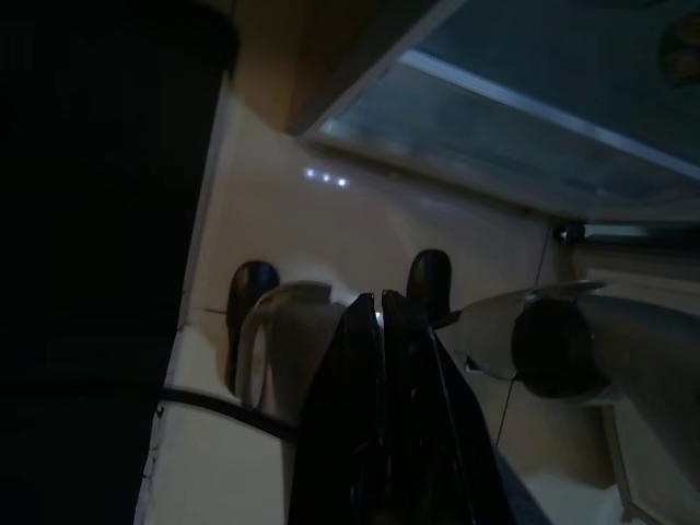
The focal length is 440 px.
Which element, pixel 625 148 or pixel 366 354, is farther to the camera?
pixel 625 148

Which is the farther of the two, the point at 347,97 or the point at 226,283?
the point at 226,283

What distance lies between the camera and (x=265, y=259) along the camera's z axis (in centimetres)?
63.1

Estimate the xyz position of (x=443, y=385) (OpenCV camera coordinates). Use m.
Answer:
(0.015, 0.020, 0.072)

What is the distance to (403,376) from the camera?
0.076 meters

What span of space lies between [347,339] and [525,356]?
0.340 metres

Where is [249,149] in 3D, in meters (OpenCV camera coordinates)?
(-0.138, -0.158, 0.603)

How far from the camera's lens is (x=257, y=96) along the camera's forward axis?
59.7 cm

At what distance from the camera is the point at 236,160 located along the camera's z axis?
0.601m

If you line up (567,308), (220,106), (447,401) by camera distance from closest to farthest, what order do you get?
(447,401), (567,308), (220,106)

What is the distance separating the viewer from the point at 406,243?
0.686 metres

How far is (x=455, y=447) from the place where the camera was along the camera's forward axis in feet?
0.211

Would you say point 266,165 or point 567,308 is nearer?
point 567,308

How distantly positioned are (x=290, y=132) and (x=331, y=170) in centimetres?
7.9

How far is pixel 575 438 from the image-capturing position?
840 mm

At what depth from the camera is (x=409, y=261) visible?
2.267 feet

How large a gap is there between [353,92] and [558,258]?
1.825 feet

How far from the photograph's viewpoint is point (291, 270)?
645 millimetres

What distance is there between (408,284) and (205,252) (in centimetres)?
31.0

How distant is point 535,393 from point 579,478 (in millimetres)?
647

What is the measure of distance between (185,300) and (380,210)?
308 millimetres

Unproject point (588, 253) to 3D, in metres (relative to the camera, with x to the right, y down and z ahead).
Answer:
(0.431, -0.018, 0.783)

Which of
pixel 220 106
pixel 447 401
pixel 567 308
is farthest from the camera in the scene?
pixel 220 106
